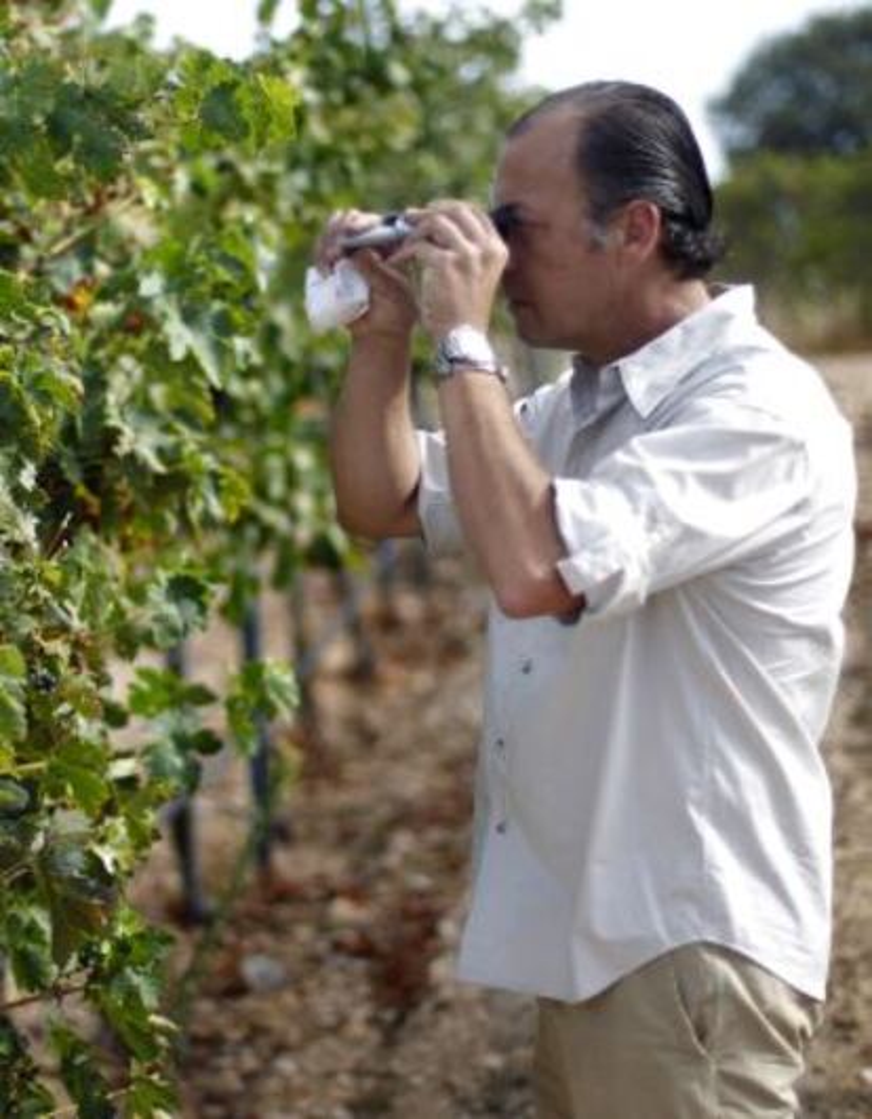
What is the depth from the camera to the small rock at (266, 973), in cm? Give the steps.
Opposite edges: (240, 972), (286, 972)
True span across the line of sight ≈ 10.7 cm
Span in the image = 286 - 240 = 46 px
Focal length ≈ 5030 px
Distance from the camera = focal length * true span / span in the image = 5030 * 10.7 / 46 = 1170.0 cm
